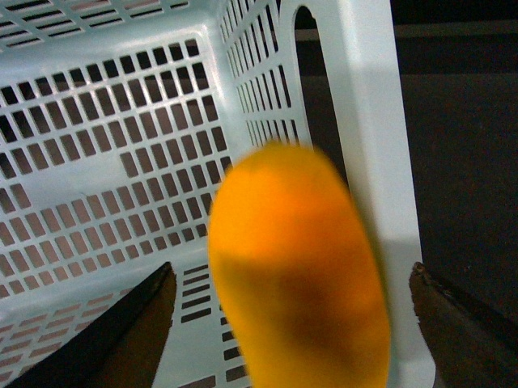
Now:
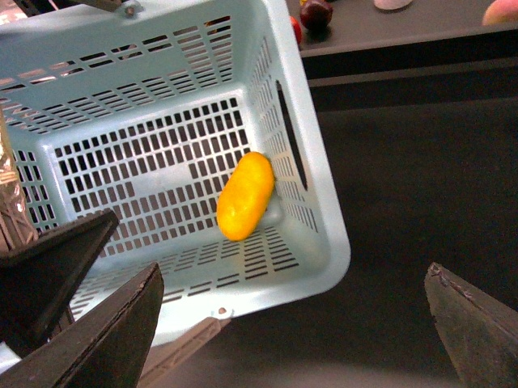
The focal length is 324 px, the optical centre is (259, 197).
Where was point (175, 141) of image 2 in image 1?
[92, 115]
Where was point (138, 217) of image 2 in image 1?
[42, 240]
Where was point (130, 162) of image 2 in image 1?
[15, 151]
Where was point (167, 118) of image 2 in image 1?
[73, 73]
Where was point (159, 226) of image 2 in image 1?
[80, 252]
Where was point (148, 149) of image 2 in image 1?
[45, 129]
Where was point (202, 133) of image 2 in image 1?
[140, 102]
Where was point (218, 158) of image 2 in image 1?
[170, 143]
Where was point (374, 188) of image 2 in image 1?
hidden
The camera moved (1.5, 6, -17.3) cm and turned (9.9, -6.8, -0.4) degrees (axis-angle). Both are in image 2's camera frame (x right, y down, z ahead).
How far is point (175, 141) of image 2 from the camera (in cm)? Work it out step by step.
In image 1: (92, 115)
Lens distortion: small
Without the rotation = (92, 115) rotated by (-9.9, 6.8, 0.4) degrees = (142, 174)
Shift in x = 142 - 175 = -33 px
Pixels from centre = 142 - 259 = -117 px
Depth = (focal length × move right - pixels from centre × move ahead) / shift = (324 × 1.5 - (-117) × (-17.3)) / (-33) = (486 - 2024.1) / (-33) = -1538.1 / (-33) = 46.6 cm
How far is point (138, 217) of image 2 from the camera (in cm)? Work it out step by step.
In image 1: (42, 240)
Lens distortion: small
Without the rotation = (42, 240) rotated by (-9.9, 6.8, 0.4) degrees = (87, 292)
Shift in y = 292 - 217 = 75 px
Pixels from centre = 292 - 197 = 95 px
Depth = (focal length × move down - pixels from centre × move ahead) / shift = (324 × 6 - 95 × (-17.3)) / 75 = (1944 - (-1643.5)) / 75 = 3587.5 / 75 = 47.8 cm
